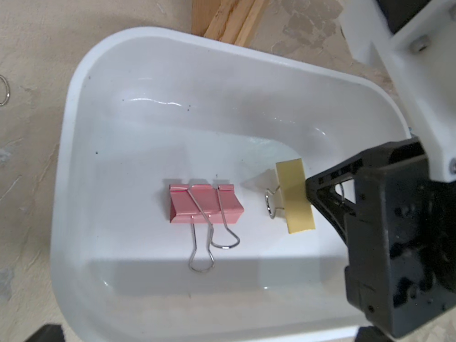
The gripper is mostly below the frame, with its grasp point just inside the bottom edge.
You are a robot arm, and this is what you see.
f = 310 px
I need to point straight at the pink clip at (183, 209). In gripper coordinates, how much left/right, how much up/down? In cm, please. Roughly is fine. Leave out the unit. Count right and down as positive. [-2, 3]
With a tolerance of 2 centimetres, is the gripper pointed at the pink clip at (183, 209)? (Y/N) N.
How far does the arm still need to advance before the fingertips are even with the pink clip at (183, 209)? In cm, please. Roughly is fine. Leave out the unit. 11
